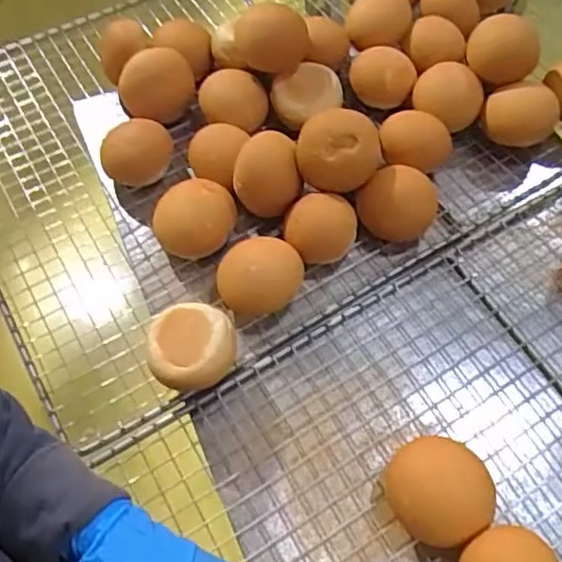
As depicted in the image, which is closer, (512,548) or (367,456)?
(512,548)

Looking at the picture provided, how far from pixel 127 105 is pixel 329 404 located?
407 millimetres

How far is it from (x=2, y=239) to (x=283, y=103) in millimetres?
329

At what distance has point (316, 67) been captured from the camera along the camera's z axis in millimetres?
715

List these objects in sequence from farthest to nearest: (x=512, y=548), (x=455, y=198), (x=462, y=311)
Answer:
1. (x=455, y=198)
2. (x=462, y=311)
3. (x=512, y=548)

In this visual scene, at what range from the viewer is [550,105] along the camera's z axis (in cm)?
69.7

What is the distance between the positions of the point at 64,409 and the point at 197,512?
0.148m

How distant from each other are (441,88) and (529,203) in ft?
0.516

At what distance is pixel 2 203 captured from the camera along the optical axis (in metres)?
0.704

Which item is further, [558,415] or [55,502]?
[558,415]

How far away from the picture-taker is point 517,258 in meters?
0.657

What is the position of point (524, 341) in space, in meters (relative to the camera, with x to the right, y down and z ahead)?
(0.227, 0.056, 0.607)

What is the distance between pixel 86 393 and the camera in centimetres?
59.3

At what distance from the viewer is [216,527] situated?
54.0 centimetres

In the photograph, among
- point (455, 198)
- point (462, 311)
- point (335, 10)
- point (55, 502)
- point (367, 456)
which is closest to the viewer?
point (55, 502)

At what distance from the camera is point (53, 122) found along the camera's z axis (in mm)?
771

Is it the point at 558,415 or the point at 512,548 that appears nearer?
the point at 512,548

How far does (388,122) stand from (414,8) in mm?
201

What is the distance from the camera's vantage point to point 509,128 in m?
0.722

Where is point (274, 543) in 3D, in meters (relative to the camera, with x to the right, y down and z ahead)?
(-0.005, 0.212, 0.536)

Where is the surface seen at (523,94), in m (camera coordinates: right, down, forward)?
(0.264, -0.203, 0.698)

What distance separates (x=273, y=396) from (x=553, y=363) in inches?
10.19

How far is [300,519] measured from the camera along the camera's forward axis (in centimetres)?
54.5
